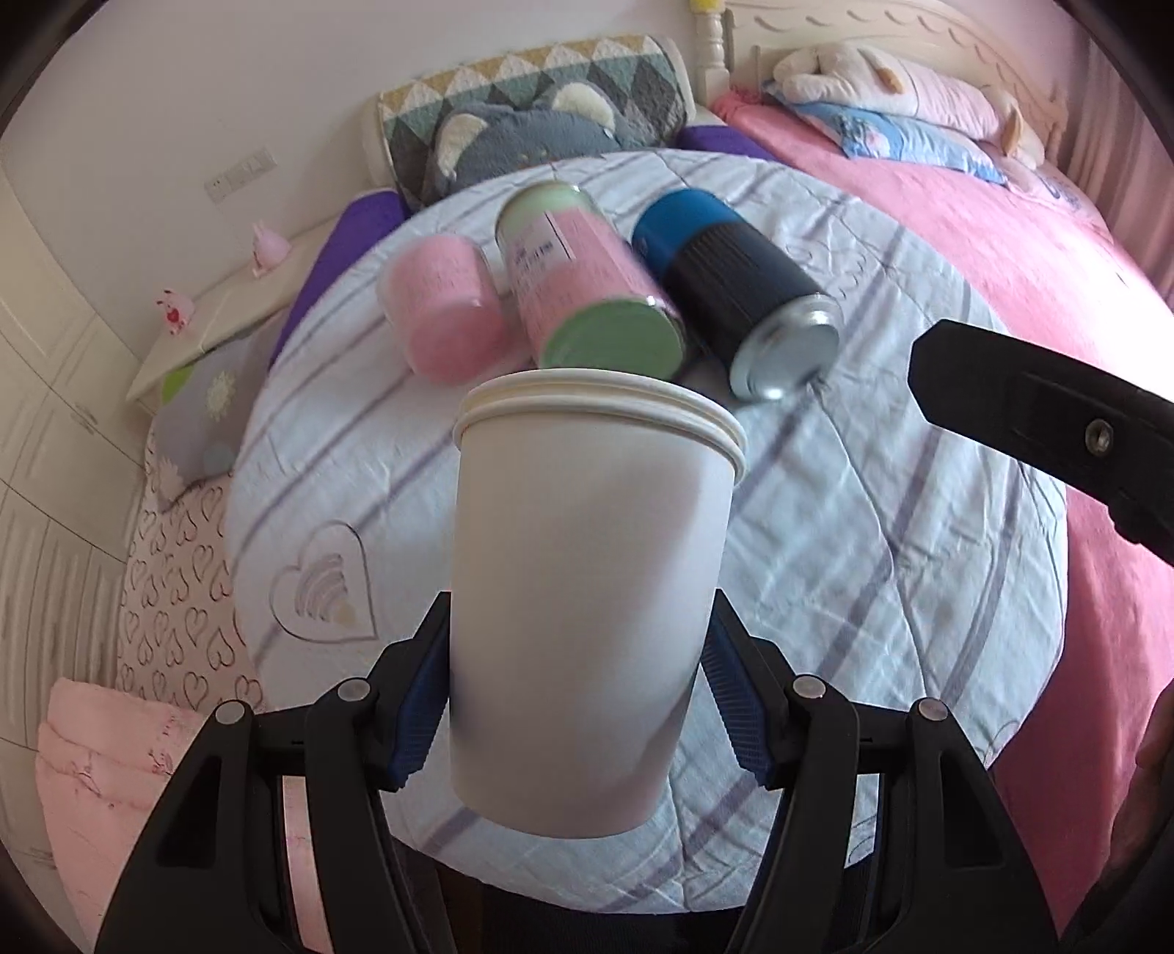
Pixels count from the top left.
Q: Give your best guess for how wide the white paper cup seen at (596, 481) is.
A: around 5.6 cm
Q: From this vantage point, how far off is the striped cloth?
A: around 15.2 cm
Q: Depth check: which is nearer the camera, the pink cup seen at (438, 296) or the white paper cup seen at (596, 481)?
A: the white paper cup
